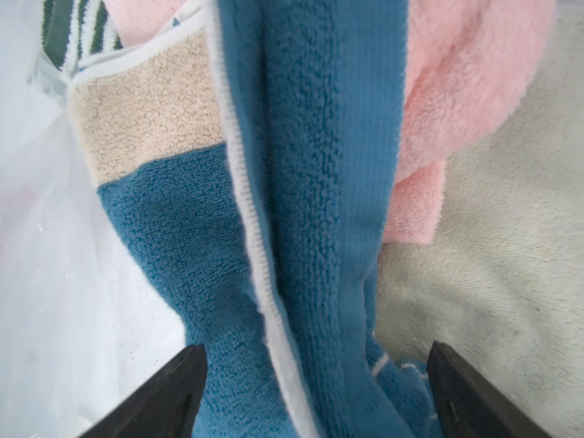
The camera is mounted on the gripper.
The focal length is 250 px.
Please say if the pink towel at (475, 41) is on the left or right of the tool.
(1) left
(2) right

(2) right

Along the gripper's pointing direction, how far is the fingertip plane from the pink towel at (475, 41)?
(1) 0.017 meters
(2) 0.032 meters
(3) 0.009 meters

(2) 0.032 meters

